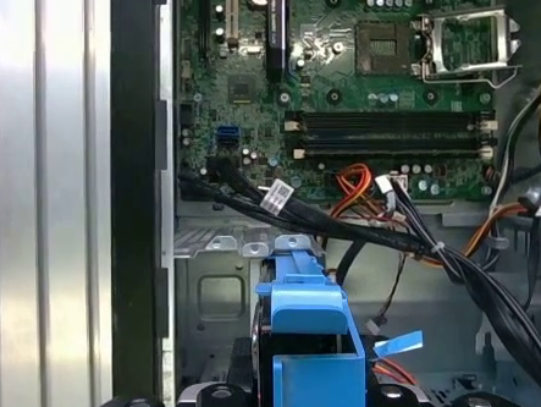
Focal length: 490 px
Query: Need depth of the point at (120,297) from the camera. Round it. Reply in plain English.
Result: 22 centimetres.
Query: does the point at (58,164) sit closer to the lens than the point at (272,202) does
(Y/N)
Result: N
Query: Along the viewing direction, how far away is the point at (441,56)? Round it. Reply in plain English.
Result: I'd say 36 centimetres.
